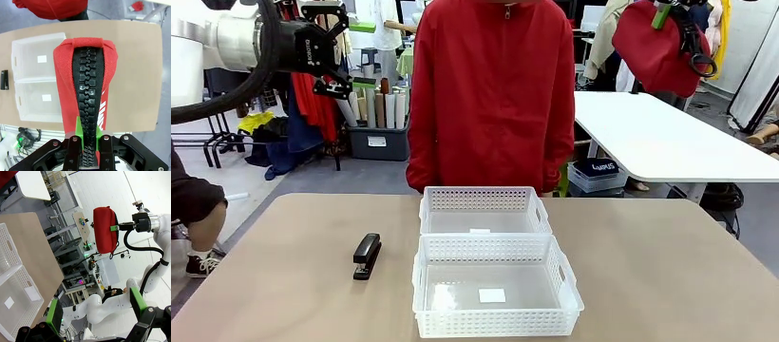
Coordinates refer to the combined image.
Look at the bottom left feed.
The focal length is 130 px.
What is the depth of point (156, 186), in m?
3.179
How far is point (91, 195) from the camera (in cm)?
361.7
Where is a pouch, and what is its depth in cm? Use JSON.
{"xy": [105, 229], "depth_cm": 53.9}
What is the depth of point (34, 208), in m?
2.587
